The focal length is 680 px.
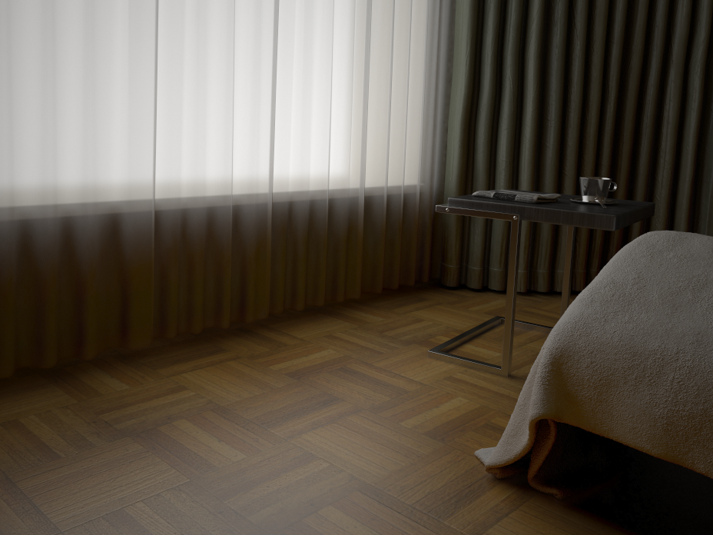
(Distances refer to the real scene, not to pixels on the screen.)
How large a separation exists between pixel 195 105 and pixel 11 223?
0.64 metres

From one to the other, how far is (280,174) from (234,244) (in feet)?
0.98

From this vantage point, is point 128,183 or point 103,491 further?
point 128,183

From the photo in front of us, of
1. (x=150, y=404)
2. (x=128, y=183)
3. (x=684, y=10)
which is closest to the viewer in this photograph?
(x=150, y=404)

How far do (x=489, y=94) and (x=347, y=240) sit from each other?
923mm

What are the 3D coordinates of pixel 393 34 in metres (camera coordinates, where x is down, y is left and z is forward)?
(-0.95, -0.15, 2.71)

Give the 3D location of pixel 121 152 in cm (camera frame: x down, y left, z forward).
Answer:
(-34, 69, 198)

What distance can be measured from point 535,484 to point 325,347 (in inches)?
38.5

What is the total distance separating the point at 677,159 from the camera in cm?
310

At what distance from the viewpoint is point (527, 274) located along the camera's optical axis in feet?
9.98

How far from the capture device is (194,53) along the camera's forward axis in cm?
206

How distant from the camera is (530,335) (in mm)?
2487

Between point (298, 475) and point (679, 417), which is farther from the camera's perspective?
point (298, 475)

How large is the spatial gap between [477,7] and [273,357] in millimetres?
1751

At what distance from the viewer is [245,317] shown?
2371mm

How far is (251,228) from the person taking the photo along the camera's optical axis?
2.31 meters

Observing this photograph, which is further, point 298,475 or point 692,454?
point 298,475

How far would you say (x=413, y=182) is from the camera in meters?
2.92

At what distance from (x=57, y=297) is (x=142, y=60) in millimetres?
707

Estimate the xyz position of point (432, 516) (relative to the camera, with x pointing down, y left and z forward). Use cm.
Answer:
(47, -14, 133)

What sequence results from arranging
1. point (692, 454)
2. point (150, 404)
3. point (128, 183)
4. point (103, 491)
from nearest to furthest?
1. point (692, 454)
2. point (103, 491)
3. point (150, 404)
4. point (128, 183)

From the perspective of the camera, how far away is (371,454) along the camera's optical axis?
5.13ft

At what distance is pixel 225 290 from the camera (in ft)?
7.47
